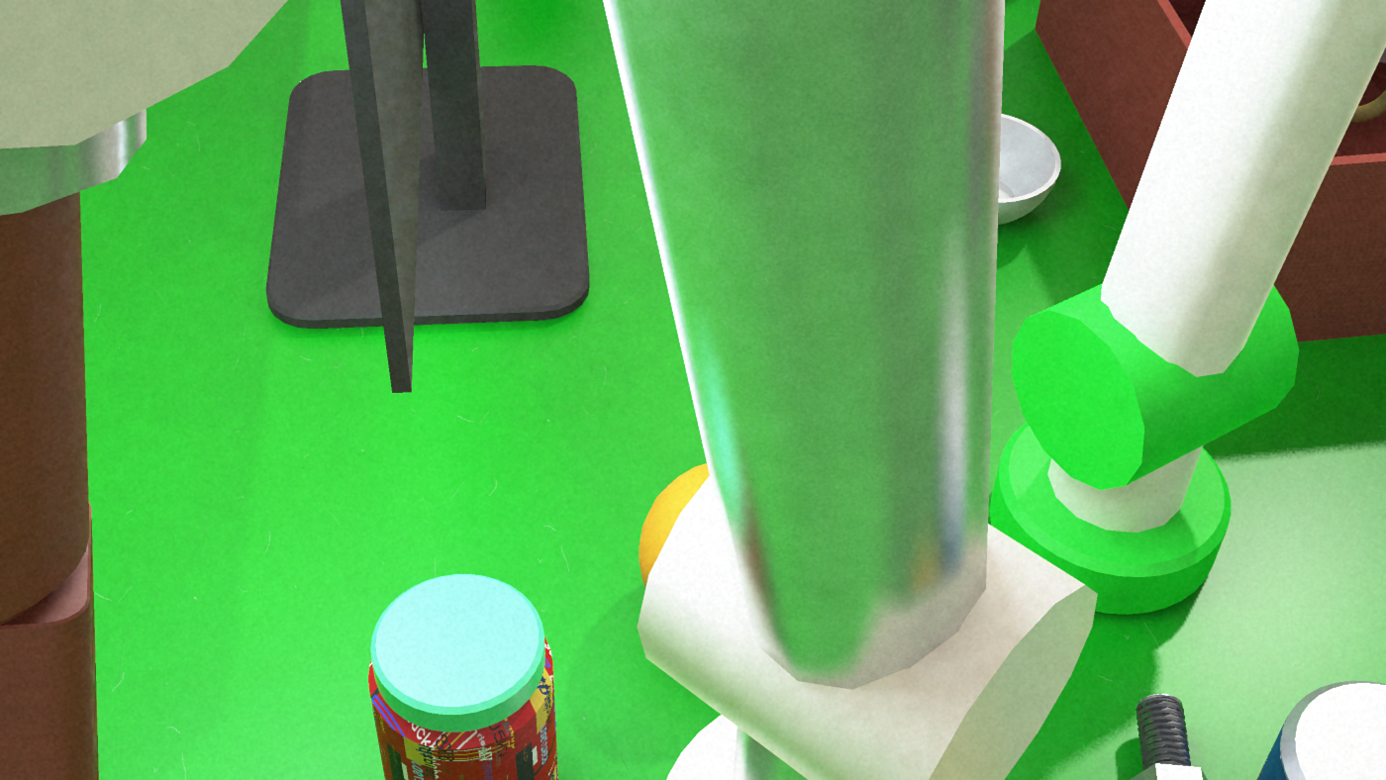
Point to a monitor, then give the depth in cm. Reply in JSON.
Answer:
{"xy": [469, 206], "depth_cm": 95.5}

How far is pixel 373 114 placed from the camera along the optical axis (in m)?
0.615

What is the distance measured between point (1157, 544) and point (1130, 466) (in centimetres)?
7.7

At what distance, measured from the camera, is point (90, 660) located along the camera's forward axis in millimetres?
263

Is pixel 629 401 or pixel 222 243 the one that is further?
pixel 222 243

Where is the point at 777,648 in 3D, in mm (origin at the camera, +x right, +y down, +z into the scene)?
(26, 78, 524)

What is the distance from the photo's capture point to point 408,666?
2.046ft

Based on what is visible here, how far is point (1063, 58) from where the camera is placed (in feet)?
3.514

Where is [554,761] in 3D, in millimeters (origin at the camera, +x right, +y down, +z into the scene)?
(-54, 147, 683)

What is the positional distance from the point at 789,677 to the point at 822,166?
0.243 m

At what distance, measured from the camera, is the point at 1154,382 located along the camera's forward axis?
69.4 cm

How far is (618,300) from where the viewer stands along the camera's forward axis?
0.924 metres

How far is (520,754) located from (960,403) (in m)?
0.293

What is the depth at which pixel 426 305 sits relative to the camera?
90.2cm

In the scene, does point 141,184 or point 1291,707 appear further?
point 141,184

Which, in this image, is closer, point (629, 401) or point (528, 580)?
point (528, 580)

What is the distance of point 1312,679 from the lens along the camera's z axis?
765 millimetres

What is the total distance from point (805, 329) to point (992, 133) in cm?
5.7
